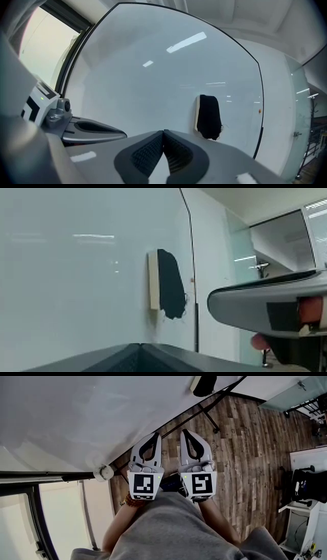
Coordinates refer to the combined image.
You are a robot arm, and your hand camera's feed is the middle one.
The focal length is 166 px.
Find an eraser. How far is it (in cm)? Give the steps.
Position in the image: (167, 285)
Edge pixels: (165, 250), (167, 316)
Apparent size = sqrt((167 - 165)^2 + (316 - 250)^2) = 66 px
Actual size: about 12.5 cm
Distance = focal length * actual size / apparent size = 166 * 12.5 / 66 = 31.4 cm
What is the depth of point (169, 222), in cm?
52.0
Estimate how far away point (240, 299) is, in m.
0.12
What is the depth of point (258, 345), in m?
0.13
